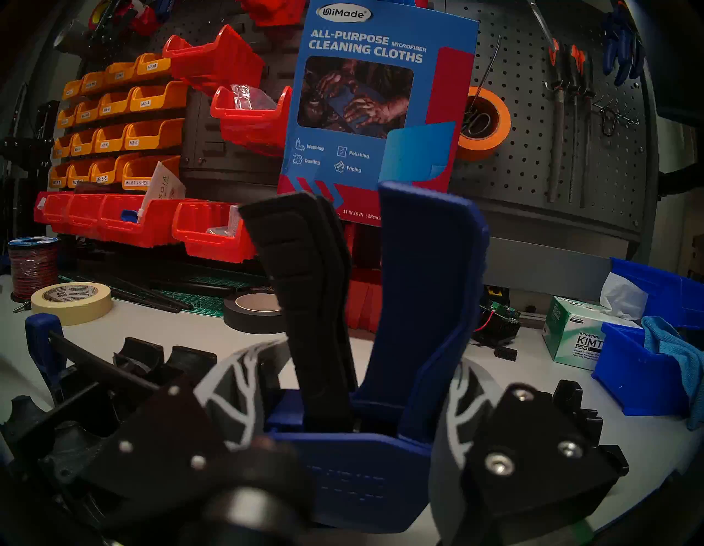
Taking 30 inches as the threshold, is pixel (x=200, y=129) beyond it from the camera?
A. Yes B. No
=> B.
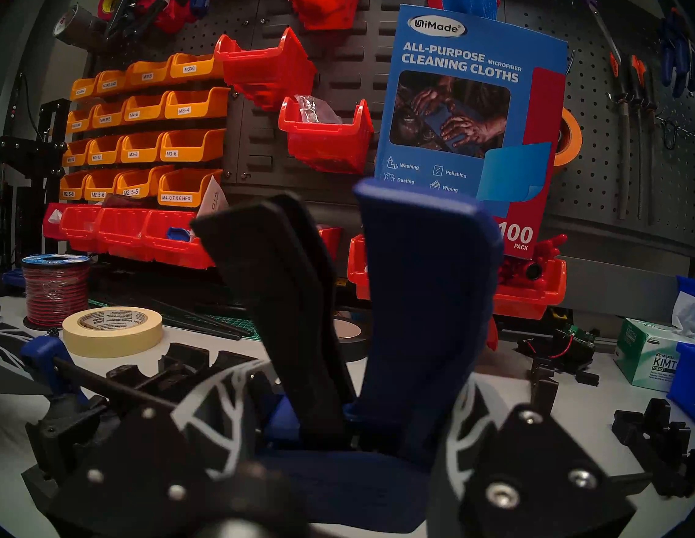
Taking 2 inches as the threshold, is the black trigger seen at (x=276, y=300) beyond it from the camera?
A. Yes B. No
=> A.
